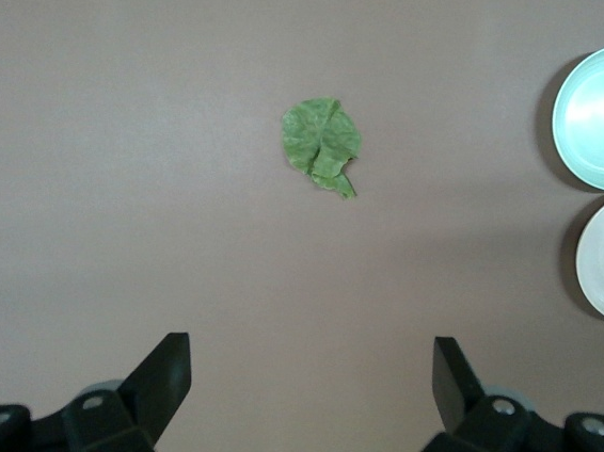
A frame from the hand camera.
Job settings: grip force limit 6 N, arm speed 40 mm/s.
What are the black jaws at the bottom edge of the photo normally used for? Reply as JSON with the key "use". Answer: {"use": "gripping and picking up objects"}
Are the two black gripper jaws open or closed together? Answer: The gripper jaws are open, with a wide gap between them.
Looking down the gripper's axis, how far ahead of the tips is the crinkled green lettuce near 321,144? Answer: 428 millimetres in the pointing direction.
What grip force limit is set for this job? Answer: 6 N
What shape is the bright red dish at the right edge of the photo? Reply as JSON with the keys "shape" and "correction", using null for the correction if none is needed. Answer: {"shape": "round", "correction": "No dish there is red; the round ones at the right edge are light turquoise and white"}
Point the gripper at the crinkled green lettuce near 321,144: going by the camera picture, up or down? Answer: Move the hand up.
